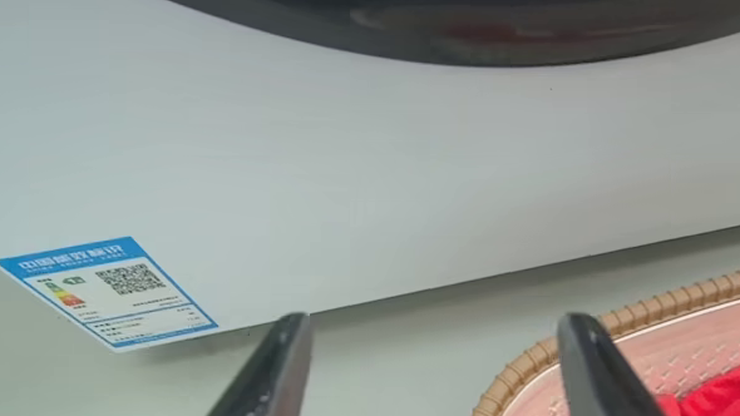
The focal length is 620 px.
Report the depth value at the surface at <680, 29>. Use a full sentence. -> From where the picture was taken, the surface at <680, 29> is about 227 millimeters away.
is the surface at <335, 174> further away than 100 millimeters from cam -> Yes
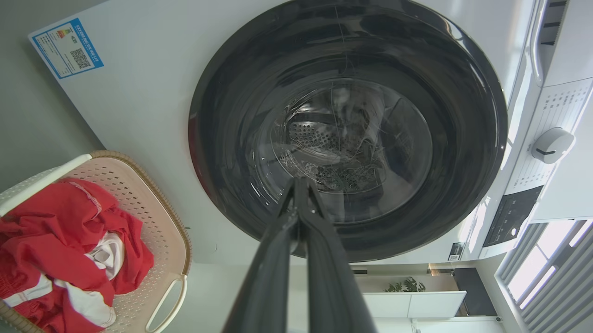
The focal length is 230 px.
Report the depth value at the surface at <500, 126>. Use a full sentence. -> From where the picture was taken, the surface at <500, 126> is about 288 millimeters away.
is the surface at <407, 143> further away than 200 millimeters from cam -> Yes
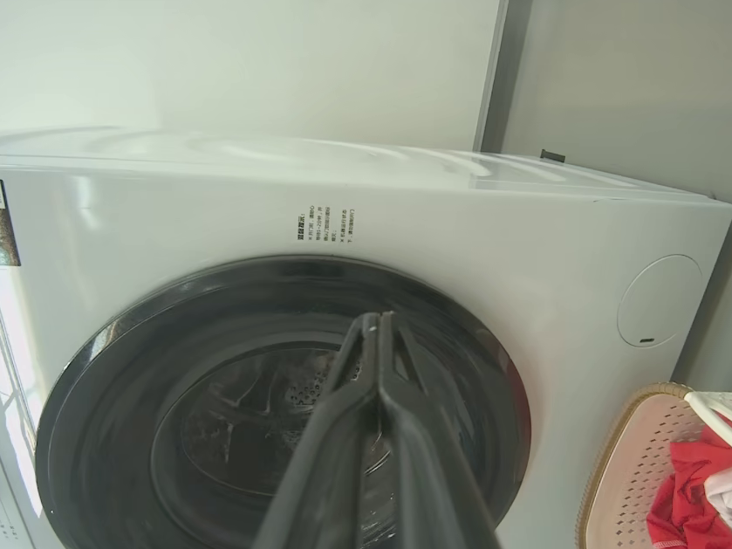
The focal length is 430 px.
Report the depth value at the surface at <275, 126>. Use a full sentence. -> From where the picture was taken, the surface at <275, 126> is about 917 millimeters away.
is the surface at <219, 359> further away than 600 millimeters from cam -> No
